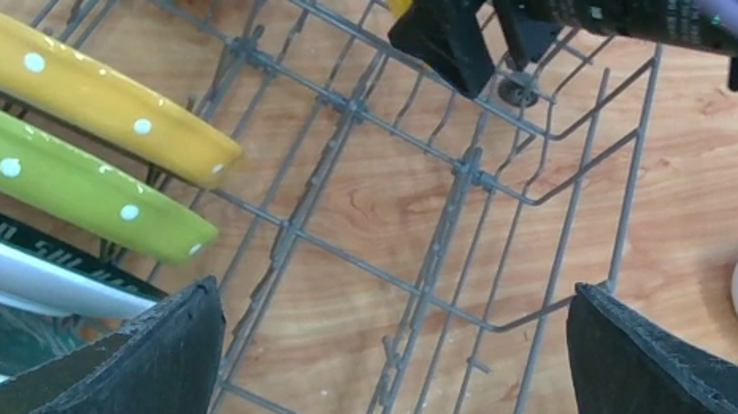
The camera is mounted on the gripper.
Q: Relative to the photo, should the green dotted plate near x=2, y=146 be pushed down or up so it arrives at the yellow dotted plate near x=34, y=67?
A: up
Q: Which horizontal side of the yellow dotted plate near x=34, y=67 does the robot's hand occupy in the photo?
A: right
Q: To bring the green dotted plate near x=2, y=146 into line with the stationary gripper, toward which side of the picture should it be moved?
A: right
